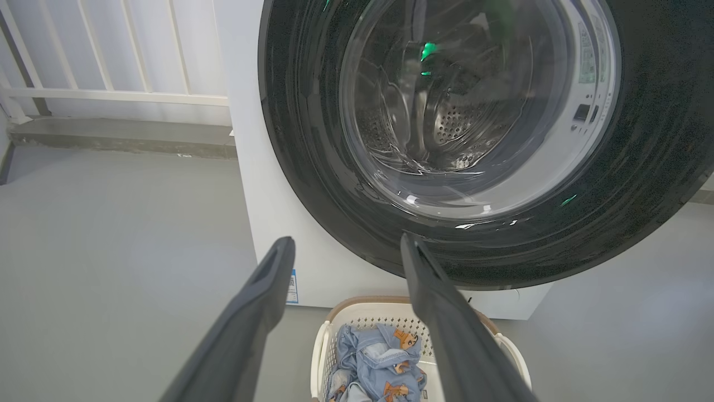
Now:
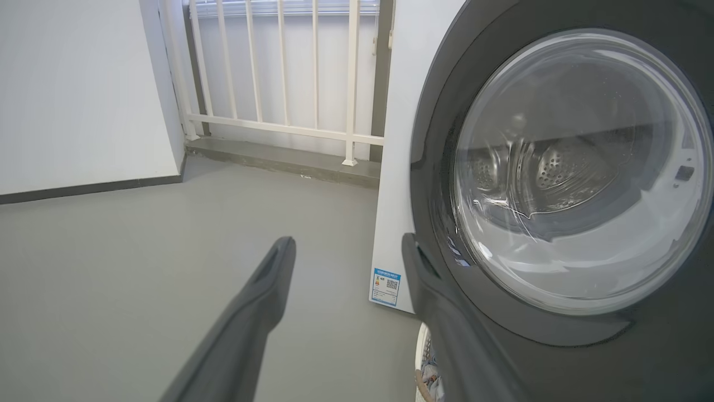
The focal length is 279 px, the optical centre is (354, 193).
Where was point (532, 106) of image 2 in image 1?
[421, 42]
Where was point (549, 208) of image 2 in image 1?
[449, 166]
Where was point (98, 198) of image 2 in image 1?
out of view
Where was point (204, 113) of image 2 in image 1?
[30, 85]
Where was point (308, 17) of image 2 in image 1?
out of view
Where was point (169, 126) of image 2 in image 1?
out of view
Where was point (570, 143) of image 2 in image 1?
[466, 90]
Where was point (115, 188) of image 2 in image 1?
out of view
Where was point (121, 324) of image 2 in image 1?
out of view
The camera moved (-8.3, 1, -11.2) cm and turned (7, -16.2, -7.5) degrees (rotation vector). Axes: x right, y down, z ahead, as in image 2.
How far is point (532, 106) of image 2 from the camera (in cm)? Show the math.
Match in image 1: (421, 42)
Lens distortion: small
Corrected for the turn = (421, 42) rotated by (-7, 16.2, 7.5) degrees = (525, 84)
Shift in y = 84 − 106 = -22 px
Pixels from centre = 84 − 193 = -109 px
Depth = (focal length × move down − pixels from centre × move ahead) ÷ shift = (279 × 1 − (-109) × (-11.2)) ÷ (-22) = (279 − 1220.8) ÷ (-22) = -941.8 ÷ (-22) = 42.8 cm
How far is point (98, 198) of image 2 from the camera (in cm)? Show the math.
Match in image 1: out of view, so can't triangulate
Depth by eye ≈ 118.1 cm
